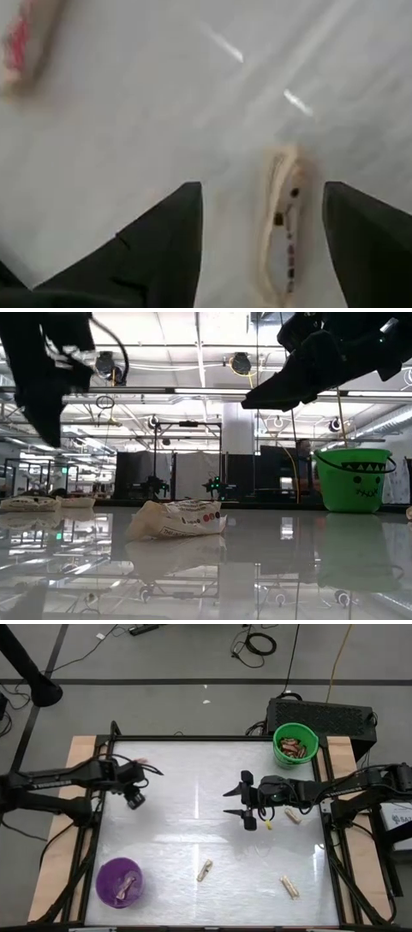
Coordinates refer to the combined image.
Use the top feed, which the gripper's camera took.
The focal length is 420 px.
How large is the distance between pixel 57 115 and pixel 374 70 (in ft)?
0.560

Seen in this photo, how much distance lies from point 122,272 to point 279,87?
6.44 inches

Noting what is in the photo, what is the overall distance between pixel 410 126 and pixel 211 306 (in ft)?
0.440

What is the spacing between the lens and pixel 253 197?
216 mm

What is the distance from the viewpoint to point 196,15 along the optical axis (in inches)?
8.68

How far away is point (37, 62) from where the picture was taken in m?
0.232

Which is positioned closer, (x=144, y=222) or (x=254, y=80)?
(x=144, y=222)

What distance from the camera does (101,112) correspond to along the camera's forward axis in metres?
0.233

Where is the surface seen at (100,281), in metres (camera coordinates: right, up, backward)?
(-0.015, -0.018, -0.062)

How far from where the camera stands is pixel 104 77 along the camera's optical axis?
0.764 feet

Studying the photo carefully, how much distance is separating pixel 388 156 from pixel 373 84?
0.119 feet

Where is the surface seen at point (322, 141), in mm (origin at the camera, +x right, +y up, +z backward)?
(58, 6, -207)

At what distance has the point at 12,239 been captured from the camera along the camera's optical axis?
0.811 feet

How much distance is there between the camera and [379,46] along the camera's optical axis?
0.656 feet

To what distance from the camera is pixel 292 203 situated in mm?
199

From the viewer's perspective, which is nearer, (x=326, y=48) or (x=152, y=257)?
(x=152, y=257)

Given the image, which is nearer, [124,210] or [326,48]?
[326,48]
